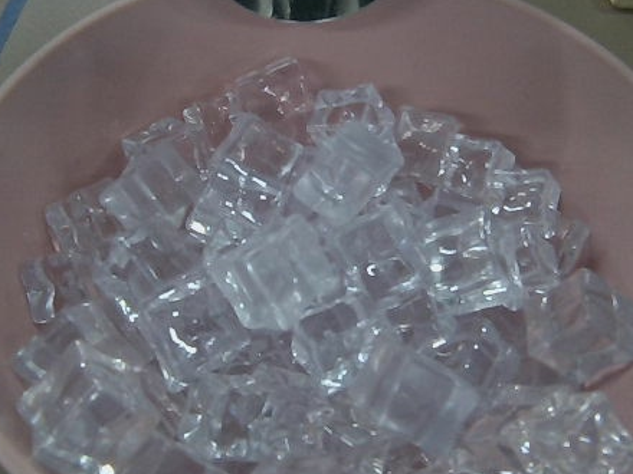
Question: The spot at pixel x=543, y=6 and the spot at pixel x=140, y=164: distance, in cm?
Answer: 27.2cm

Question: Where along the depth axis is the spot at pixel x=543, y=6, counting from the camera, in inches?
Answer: 15.2in

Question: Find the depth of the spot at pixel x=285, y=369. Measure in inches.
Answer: 7.2in

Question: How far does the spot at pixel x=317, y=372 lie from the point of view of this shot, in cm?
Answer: 18.2cm

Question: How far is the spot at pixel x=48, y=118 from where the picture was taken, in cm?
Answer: 20.4cm

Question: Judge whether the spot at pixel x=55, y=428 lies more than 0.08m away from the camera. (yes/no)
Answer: yes

